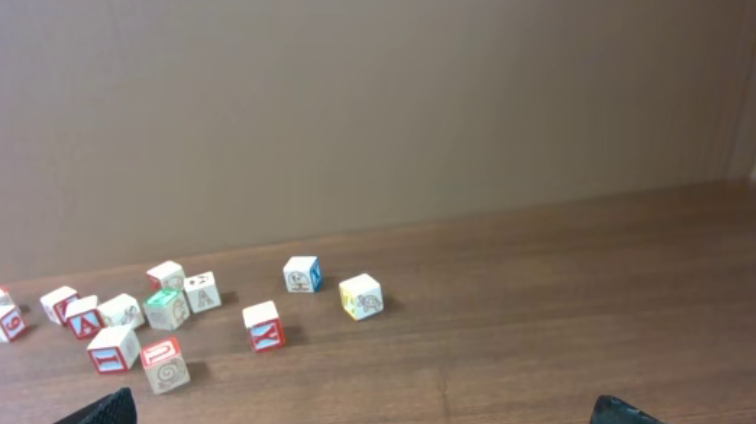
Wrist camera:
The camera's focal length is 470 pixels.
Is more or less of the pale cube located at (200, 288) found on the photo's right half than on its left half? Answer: less
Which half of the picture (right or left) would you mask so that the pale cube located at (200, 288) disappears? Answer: left
